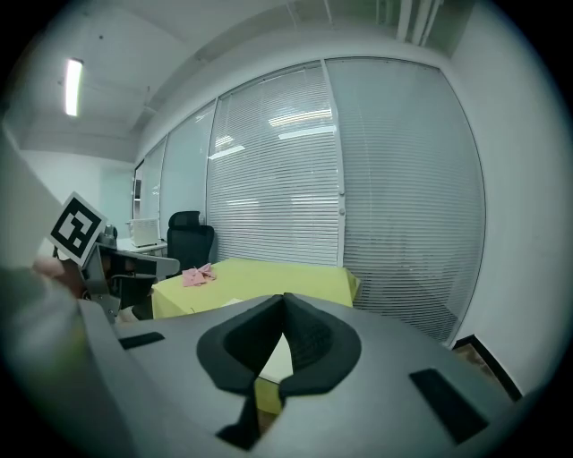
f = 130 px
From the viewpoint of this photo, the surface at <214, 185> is 102.6 cm away.
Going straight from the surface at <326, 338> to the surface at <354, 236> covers 75.2 cm.
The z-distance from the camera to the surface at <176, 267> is 16.7 cm.
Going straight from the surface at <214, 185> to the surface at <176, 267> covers 104.4 cm.
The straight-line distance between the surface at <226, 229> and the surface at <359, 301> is 105.4 cm.
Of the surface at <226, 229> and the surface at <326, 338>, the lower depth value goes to the surface at <326, 338>.
